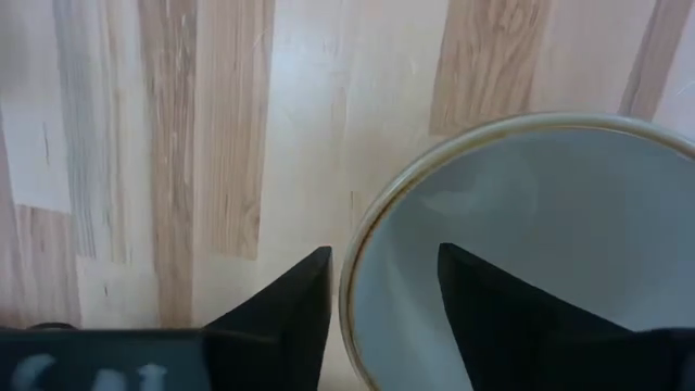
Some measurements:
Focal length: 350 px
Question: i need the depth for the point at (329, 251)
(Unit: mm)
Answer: ~106 mm

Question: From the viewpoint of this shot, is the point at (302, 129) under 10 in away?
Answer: yes

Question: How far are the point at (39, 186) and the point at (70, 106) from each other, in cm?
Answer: ~6.4 cm

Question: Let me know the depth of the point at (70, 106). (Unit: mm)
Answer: ~218 mm

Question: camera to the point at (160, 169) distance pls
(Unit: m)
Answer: ~0.221 m

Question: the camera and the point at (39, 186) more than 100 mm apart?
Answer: yes

